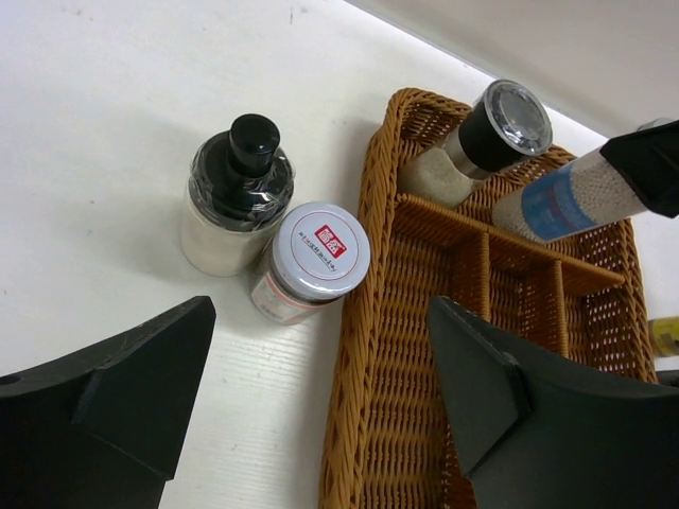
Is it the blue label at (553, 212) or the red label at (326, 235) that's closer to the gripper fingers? red label
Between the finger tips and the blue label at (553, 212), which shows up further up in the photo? the blue label at (553, 212)
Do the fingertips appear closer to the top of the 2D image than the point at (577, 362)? yes
